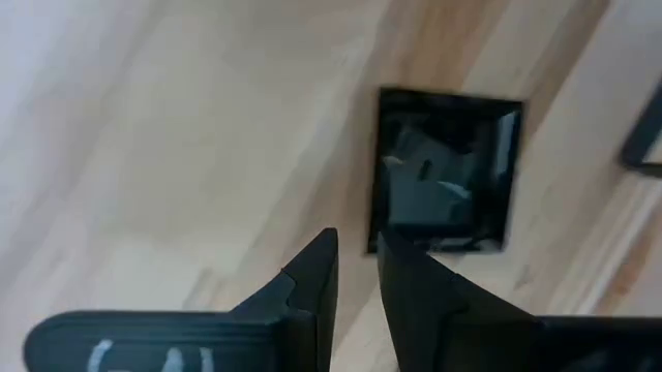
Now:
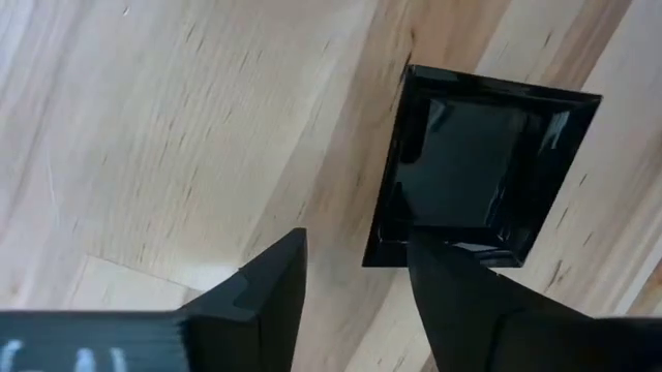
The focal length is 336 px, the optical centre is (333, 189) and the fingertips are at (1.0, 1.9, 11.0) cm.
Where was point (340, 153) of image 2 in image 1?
[341, 158]
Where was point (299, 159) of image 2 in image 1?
[306, 163]
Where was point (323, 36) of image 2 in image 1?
[328, 67]
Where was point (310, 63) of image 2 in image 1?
[318, 86]
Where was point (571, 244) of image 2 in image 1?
[537, 249]
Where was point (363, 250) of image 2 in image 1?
[366, 239]
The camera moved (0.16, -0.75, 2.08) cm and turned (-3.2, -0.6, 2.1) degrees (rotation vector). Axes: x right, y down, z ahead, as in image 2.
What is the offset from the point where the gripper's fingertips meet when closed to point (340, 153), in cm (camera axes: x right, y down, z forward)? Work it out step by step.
In image 1: (341, 158)
Lens distortion: small
Corrected for the turn = (341, 158) rotated by (3.2, 0.6, -2.1) degrees = (343, 139)
Shift in y = 139 − 153 = -14 px
Pixels from centre = 139 − 189 = -50 px
Depth = (focal length × move down − pixels from centre × move ahead) / shift = (336 × (-0.75) − (-50) × 2.08) / (-14) = (-252 − (-104)) / (-14) = -148 / (-14) = 10.6 cm
Right of the camera = (x − centre x) × depth / focal length = (340 − 333) × 10.6 / 336 = 0.2 cm
Down from the camera = (y − centre y) × depth / focal length = (153 − 189) × 10.6 / 336 = -1.1 cm
Offset = (right, down, depth) − fingertips = (0.2, -1.1, 10.6) − (1.0, 1.9, 11.0) = (-0.8, -3.0, -0.4) cm
Would closing now pinch that exact spot? no
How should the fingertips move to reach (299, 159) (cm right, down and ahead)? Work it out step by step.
In image 1: (306, 163)
Lens distortion: small
Corrected for the turn = (306, 163) rotated by (3.2, 0.6, -2.1) degrees = (308, 145)
Shift in y = 145 − 159 = -14 px
Pixels from centre = 145 − 189 = -44 px
Depth = (focal length × move down − pixels from centre × move ahead) / shift = (336 × (-0.75) − (-44) × 2.08) / (-14) = (-252 − (-91.52)) / (-14) = -160.48 / (-14) = 11.5 cm
Right of the camera = (x − centre x) × depth / focal length = (299 − 333) × 11.5 / 336 = -1.2 cm
Down from the camera = (y − centre y) × depth / focal length = (159 − 189) × 11.5 / 336 = -1.0 cm
Offset = (right, down, depth) − fingertips = (-1.2, -1.0, 11.5) − (1.0, 1.9, 11.0) = (-2.2, -2.9, 0.5) cm
Would closing now pinch that exact spot? no
